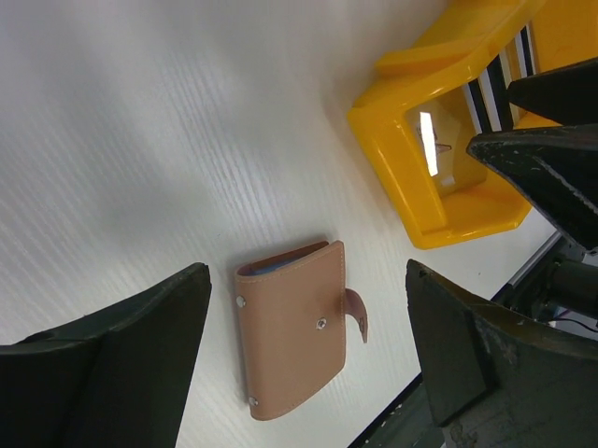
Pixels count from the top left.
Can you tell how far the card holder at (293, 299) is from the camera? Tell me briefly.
About 22.0 cm.
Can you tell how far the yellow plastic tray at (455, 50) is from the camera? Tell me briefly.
About 18.8 cm.
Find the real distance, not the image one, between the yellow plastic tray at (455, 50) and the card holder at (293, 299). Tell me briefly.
About 16.3 cm apart.
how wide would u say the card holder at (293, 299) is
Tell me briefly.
The card holder at (293, 299): about 8.2 cm.
